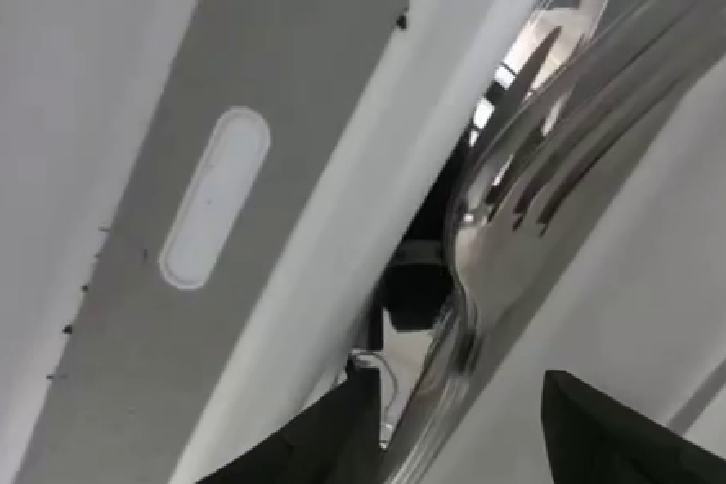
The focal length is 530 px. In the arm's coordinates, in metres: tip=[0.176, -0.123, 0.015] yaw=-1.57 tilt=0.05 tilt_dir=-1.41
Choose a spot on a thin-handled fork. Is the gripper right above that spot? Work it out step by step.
Thin-handled fork: pixel (664, 43)
Spot straight below the gripper: (454, 344)
Error right in the image ≈ 0.041 m
Error up in the image ≈ 0.067 m
Image right, in the arm's axes = (cos(yaw), sin(yaw)) = (cos(-1.57), sin(-1.57)) = (0.001, -1.000)
Image up, in the arm's axes = (-sin(yaw), cos(yaw)) = (1.000, 0.001)
Move = error right × image right + error up × image up = 0.041 × (0.001, -1.000) + 0.067 × (1.000, 0.001) = (0.067, -0.041) m
Target = tip + move = (0.176, -0.123) + (0.067, -0.041) = (0.243, -0.164) m
Length of the move = √(0.067² + (-0.041)²) = 0.079 m
Lined up (within 0.02 m)? 0.079 ≥ 0.02, so no
